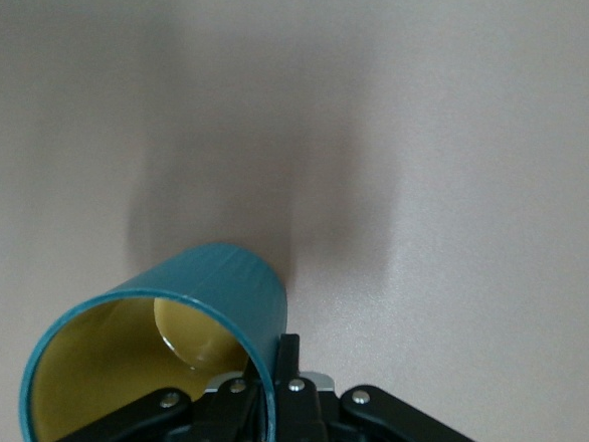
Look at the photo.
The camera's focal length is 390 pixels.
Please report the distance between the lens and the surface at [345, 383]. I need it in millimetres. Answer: It's about 216 millimetres away.
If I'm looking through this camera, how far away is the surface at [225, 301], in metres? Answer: It's roughly 0.13 metres from the lens.
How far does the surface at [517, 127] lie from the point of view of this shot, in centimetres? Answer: It's roughly 19 centimetres from the lens.
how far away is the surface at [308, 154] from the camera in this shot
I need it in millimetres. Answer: 203 millimetres or so.
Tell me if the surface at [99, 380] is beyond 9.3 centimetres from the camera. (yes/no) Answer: yes
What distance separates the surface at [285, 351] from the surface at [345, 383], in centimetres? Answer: I get 9 centimetres.
